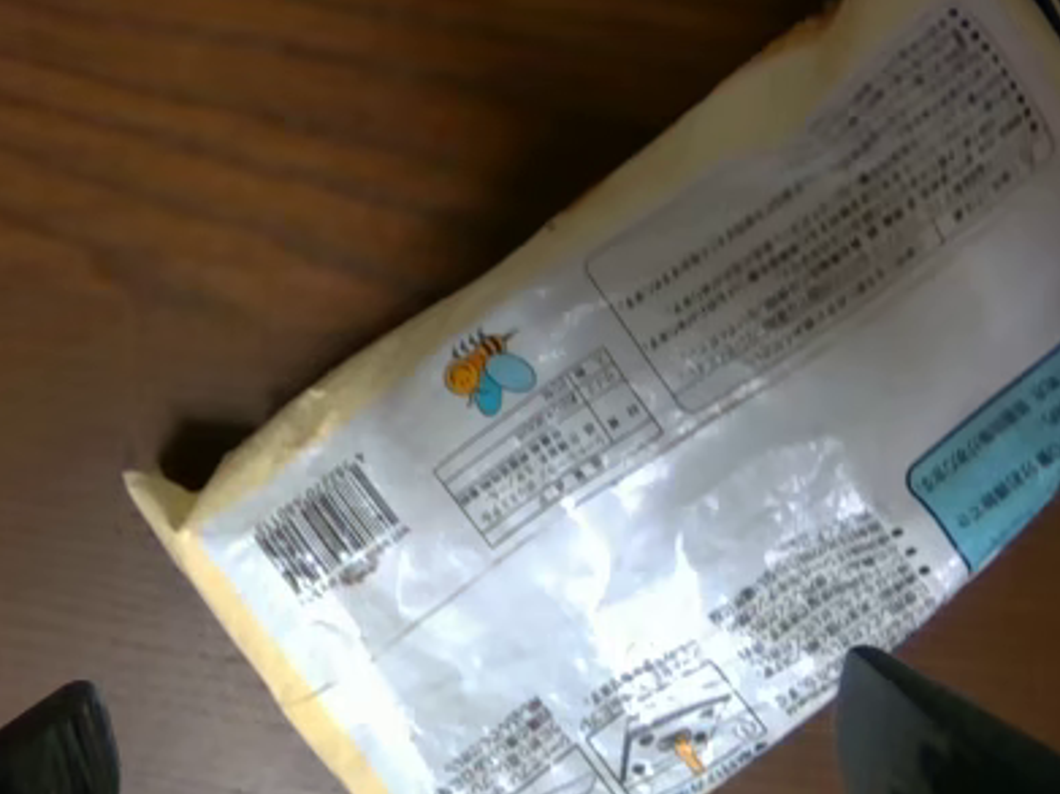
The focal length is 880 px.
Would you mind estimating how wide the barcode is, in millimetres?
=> around 24 millimetres
